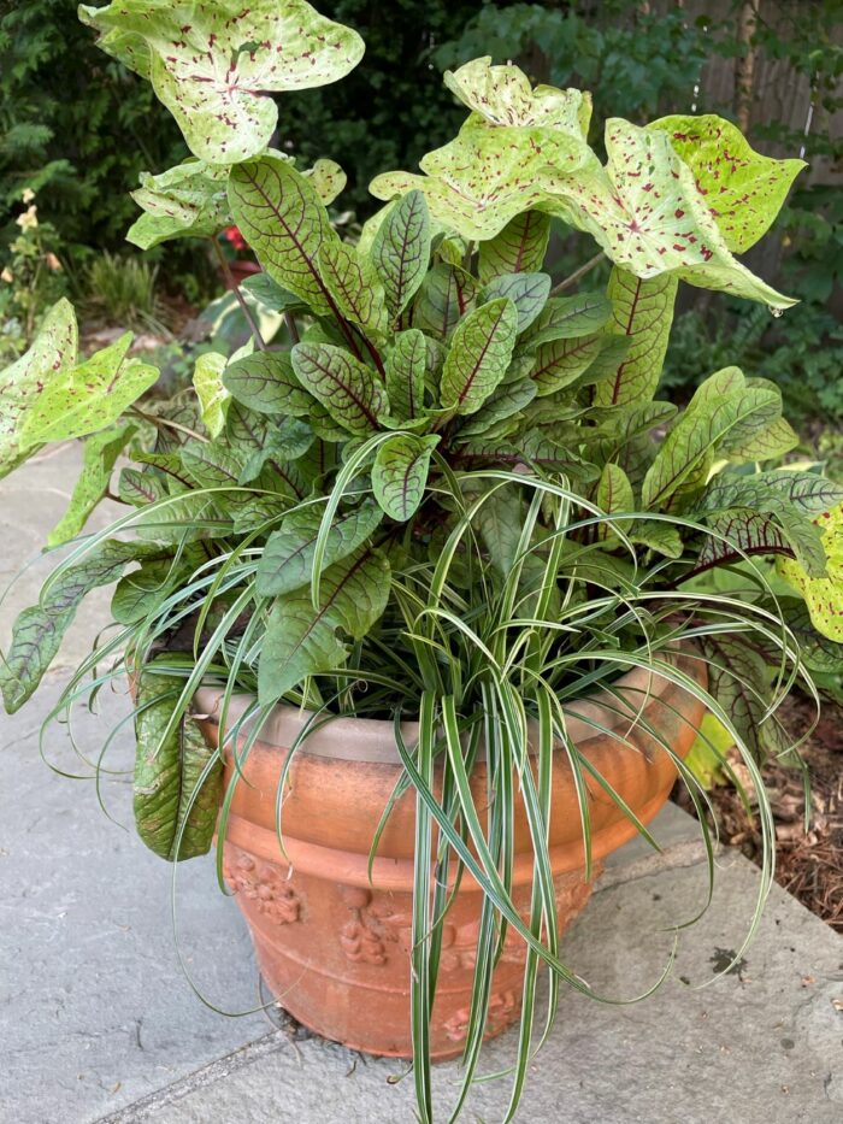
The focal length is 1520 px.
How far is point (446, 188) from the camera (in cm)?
118.5
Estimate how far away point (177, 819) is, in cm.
124.4
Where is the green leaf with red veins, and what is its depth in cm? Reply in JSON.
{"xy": [653, 215], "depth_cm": 113.0}
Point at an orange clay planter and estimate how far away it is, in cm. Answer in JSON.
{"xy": [370, 922], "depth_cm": 125.7}
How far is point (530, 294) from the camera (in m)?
1.166
